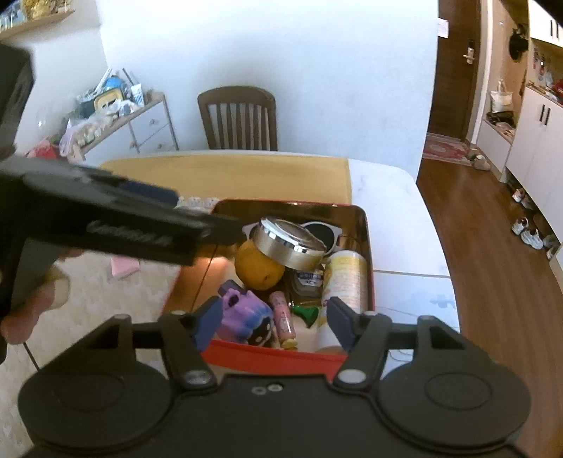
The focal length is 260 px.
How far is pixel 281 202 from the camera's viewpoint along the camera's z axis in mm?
306

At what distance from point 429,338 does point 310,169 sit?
1.417 ft

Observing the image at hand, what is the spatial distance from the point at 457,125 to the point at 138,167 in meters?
3.014

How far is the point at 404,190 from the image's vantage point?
0.415m

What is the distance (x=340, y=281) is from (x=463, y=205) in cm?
185.6

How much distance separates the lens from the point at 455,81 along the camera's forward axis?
5.931 feet

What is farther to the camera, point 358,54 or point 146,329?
point 358,54

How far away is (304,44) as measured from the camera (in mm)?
848

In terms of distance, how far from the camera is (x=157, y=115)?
42.55 inches

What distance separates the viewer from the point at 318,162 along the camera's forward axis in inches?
19.08

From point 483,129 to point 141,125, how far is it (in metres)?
2.949

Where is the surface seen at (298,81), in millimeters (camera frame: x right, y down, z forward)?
(98, -687, 975)

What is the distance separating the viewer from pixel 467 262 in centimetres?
118.0

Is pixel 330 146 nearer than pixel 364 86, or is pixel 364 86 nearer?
pixel 364 86

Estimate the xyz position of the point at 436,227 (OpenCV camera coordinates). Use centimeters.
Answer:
(98.3, -8.7, 139.3)

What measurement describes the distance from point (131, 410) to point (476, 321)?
1.374 meters

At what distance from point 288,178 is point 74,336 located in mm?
423

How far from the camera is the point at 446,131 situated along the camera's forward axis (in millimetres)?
2235

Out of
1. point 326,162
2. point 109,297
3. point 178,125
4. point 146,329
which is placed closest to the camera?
point 146,329

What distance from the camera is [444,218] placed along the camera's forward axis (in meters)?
1.439

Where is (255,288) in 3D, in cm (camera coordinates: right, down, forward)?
(-2.1, 4.8, 26.3)

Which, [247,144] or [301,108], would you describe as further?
[247,144]

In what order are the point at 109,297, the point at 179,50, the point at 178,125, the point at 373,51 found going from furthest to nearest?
1. the point at 178,125
2. the point at 179,50
3. the point at 373,51
4. the point at 109,297
